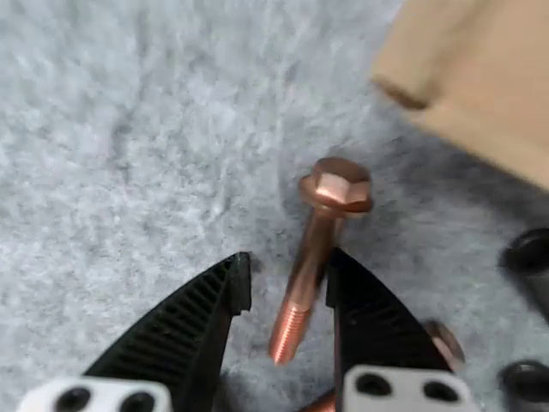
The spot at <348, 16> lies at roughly 0.094m from the camera.
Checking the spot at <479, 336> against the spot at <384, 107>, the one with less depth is the spot at <384, 107>.
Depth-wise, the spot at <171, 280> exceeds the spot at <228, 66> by 0.027m.
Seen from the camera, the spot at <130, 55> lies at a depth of 0.098m.
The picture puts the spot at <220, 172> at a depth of 0.111m.
